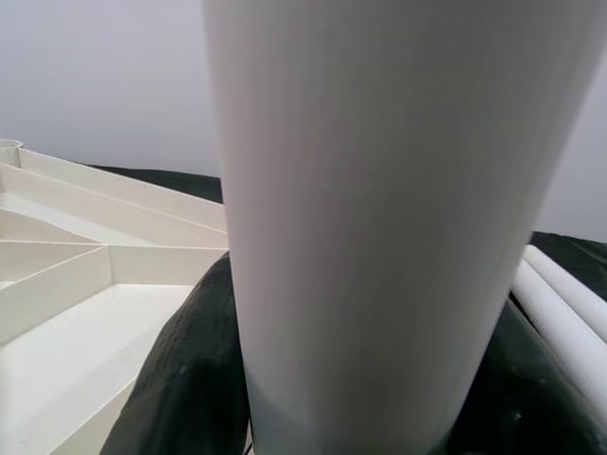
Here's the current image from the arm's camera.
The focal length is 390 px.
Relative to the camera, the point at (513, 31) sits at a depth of 0.040 m.
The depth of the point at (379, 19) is 0.040 m.
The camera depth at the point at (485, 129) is 0.044 m.
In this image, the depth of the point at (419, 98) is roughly 0.043 m.
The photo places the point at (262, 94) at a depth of 0.048 m.
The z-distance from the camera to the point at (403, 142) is 0.045 m.
